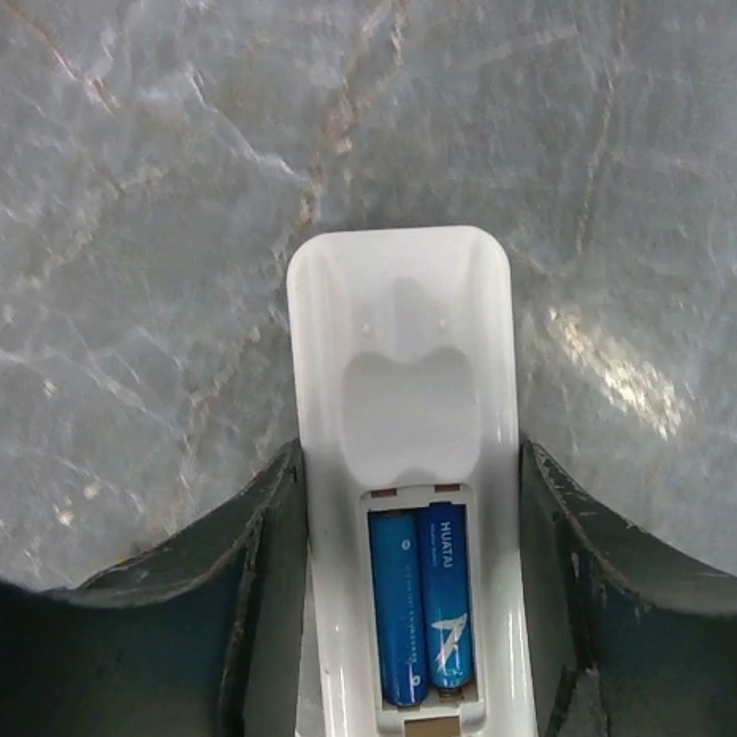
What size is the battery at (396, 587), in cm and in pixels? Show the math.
Real span ≈ 4.3 cm
Edge pixels: (391, 512), (406, 705)
Span in the image = √((406 - 391)² + (705 - 512)²) = 194 px
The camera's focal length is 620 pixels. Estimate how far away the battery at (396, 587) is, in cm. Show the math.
Distance = focal length · real span / span in the image = 620 · 4.3 / 194 = 13.7 cm
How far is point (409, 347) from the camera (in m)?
0.139
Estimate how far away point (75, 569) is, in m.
0.163
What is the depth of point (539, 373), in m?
0.150
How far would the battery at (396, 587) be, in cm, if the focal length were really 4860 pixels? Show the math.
Distance = focal length · real span / span in the image = 4860 · 4.3 / 194 = 107.7 cm
